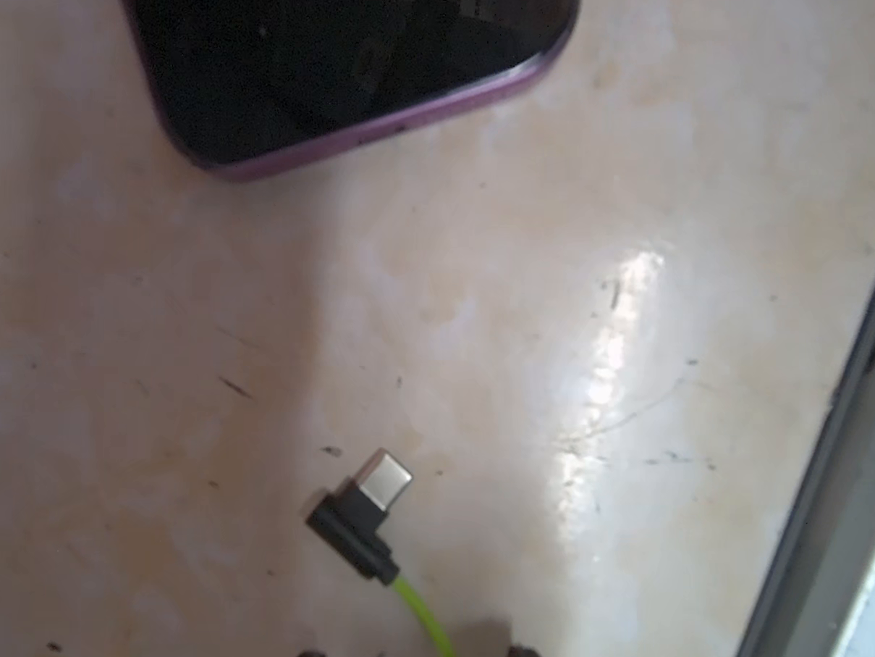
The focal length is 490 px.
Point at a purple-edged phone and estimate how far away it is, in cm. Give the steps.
Pixel: (349, 69)
Endpoints: (145, 76), (538, 76)
Span in pixels = 538 - 145 = 393 px
Actual span ~ 6.6 cm
Depth = focal length * actual span / span in pixels = 490 * 6.6 / 393 = 8.2 cm
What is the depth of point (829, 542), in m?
0.096
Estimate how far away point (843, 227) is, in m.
0.085
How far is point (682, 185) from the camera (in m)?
0.085
